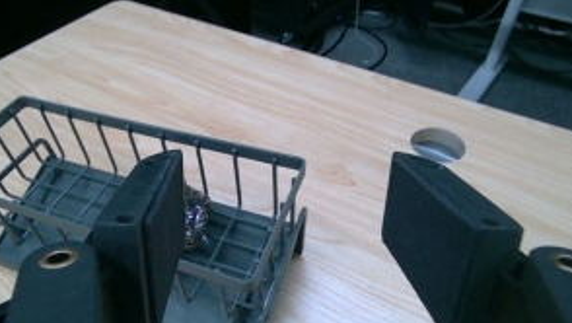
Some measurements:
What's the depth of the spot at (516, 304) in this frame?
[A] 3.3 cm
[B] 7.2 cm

[B]

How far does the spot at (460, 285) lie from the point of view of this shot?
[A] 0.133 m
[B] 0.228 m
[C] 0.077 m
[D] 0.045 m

[C]

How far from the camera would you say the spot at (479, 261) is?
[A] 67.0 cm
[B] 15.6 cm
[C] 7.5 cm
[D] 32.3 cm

[C]

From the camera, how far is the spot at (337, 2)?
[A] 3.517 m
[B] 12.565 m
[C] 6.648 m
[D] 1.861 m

[D]

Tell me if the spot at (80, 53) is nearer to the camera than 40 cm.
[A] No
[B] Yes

[A]

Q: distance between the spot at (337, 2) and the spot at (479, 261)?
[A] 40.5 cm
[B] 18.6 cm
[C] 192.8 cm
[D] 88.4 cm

[C]

